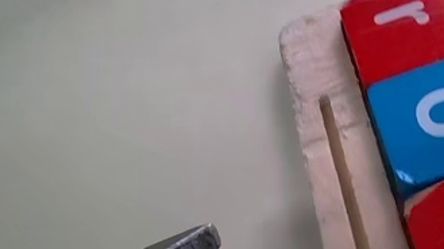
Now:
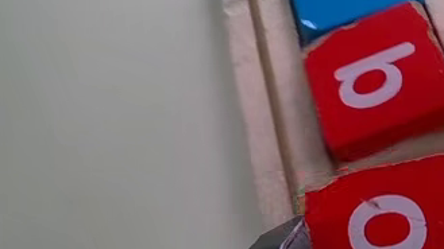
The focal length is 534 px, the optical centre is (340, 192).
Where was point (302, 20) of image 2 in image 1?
[397, 171]
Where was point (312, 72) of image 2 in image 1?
[415, 233]
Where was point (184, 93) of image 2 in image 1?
[258, 248]
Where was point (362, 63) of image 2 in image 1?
out of view
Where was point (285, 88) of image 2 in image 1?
[379, 248]
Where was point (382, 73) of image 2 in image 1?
out of view
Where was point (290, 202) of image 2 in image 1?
out of view
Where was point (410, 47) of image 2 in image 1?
out of view
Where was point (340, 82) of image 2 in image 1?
out of view
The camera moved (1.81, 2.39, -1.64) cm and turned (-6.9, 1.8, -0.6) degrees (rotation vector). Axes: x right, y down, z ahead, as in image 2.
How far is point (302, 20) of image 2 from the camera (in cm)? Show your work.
In image 1: (397, 171)
Lens distortion: small
Without the rotation = (397, 171) rotated by (6.9, -1.8, 0.6) degrees = (381, 107)
Disparity in y = 107 − 20 = 87 px
Pixels from centre = 107 − 192 = -85 px
Depth = (focal length × move down − pixels from centre × move ahead) ÷ disparity = (534 × 2.39 − (-85) × (-1.64)) ÷ 87 = (1276.26 − 139.4) ÷ 87 = 1136.86 ÷ 87 = 13.1 cm
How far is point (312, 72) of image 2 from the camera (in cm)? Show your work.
In image 1: (415, 233)
Lens distortion: small
Without the rotation = (415, 233) rotated by (6.9, -1.8, 0.6) degrees = (398, 169)
Disparity in y = 169 − 72 = 97 px
Pixels from centre = 169 − 192 = -23 px
Depth = (focal length × move down − pixels from centre × move ahead) ÷ disparity = (534 × 2.39 − (-23) × (-1.64)) ÷ 97 = (1276.26 − 37.72) ÷ 97 = 1238.54 ÷ 97 = 12.8 cm
